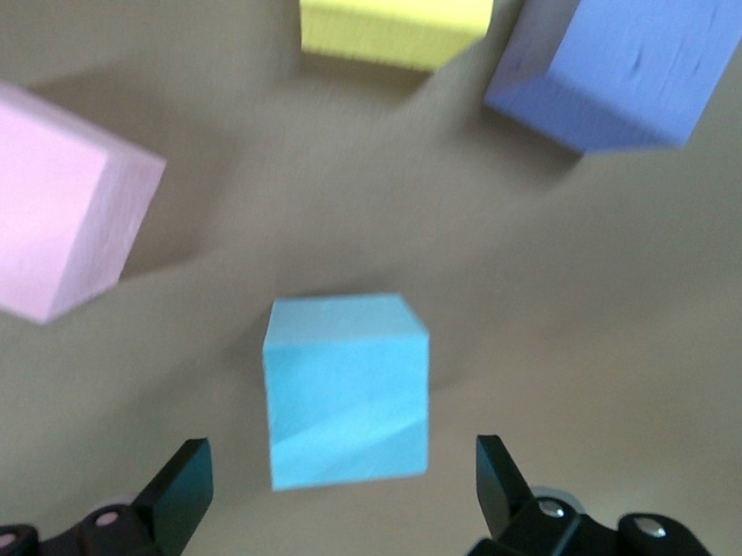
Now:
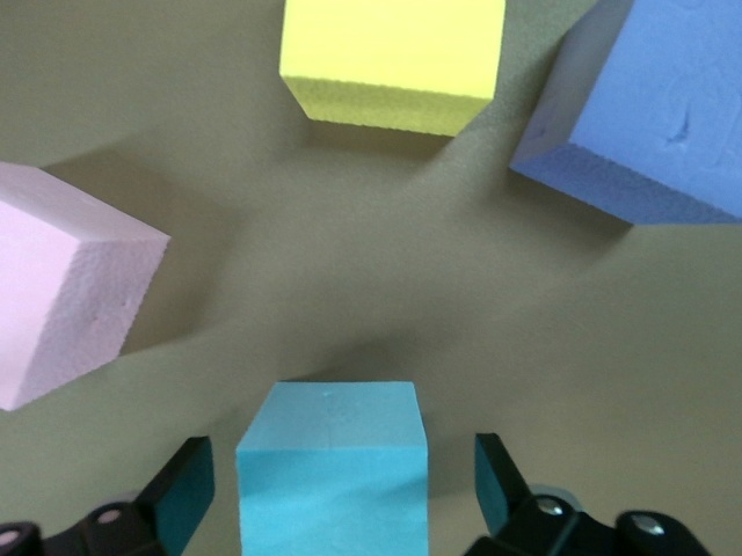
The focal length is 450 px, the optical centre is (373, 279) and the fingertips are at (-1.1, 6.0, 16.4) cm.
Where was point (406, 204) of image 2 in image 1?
[392, 132]
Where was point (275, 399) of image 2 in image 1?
[280, 312]
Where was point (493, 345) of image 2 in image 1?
[465, 262]
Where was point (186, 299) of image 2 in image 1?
[183, 224]
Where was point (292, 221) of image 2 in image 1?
[286, 148]
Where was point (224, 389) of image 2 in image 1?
[224, 310]
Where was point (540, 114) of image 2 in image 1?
[514, 48]
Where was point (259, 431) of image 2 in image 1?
[276, 334]
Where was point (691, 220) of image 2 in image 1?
[633, 148]
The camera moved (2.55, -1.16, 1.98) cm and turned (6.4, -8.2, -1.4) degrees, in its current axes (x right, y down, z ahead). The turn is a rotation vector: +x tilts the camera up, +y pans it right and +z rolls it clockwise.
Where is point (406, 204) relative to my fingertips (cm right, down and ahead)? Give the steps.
In image 1: (392, 132)
Lens distortion: small
With the camera's turn undone = (392, 132) rotated by (-6.4, 8.2, 1.4) degrees = (459, 185)
Shift in x = 459 - 406 = 53 px
Pixels from centre = 459 - 373 = 86 px
Depth = (focal length * move right - pixels from centre * move ahead) / shift = (450 * 2.55 - 86 * 1.98) / 53 = (1147.5 - 170.28) / 53 = 977.22 / 53 = 18.4 cm
Right of the camera = (x - centre x) * depth / focal length = (406 - 373) * 18.4 / 450 = 1.3 cm
Down from the camera = (y - centre y) * depth / focal length = (204 - 279) * 18.4 / 450 = -3.1 cm
From the fingertips = (right, down, depth) - fingertips = (1.3, -3.1, 18.4) - (-1.1, 6.0, 16.4) = (2.4, -9.1, 2.0) cm
Between the fingers? no
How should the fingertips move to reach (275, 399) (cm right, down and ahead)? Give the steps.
In image 1: (280, 312)
Lens distortion: small
With the camera's turn undone = (280, 312) rotated by (-6.4, 8.2, 1.4) degrees = (343, 361)
Shift in x = 343 - 275 = 68 px
Pixels from centre = 343 - 373 = -30 px
Depth = (focal length * move right - pixels from centre * move ahead) / shift = (450 * 2.55 - (-30) * 1.98) / 68 = (1147.5 - (-59.4)) / 68 = 1206.9 / 68 = 17.7 cm
Right of the camera = (x - centre x) * depth / focal length = (275 - 373) * 17.7 / 450 = -3.9 cm
Down from the camera = (y - centre y) * depth / focal length = (399 - 279) * 17.7 / 450 = 4.7 cm
From the fingertips = (right, down, depth) - fingertips = (-3.9, 4.7, 17.7) - (-1.1, 6.0, 16.4) = (-2.8, -1.3, 1.3) cm
Between the fingers? no
